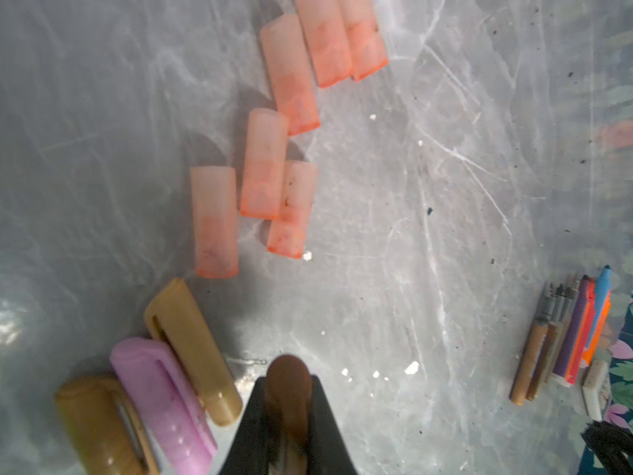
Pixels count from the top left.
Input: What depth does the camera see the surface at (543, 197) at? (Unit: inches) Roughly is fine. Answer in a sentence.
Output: The estimated depth of the surface at (543, 197) from the camera is 11 in.
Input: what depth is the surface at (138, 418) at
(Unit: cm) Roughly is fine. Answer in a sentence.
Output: The distance from the camera to the surface at (138, 418) is 9 cm.
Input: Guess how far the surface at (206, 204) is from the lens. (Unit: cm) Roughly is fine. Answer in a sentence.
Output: The depth of the surface at (206, 204) is 9 cm.
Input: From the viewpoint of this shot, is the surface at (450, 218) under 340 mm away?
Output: yes
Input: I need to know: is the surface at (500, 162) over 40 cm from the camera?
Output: no
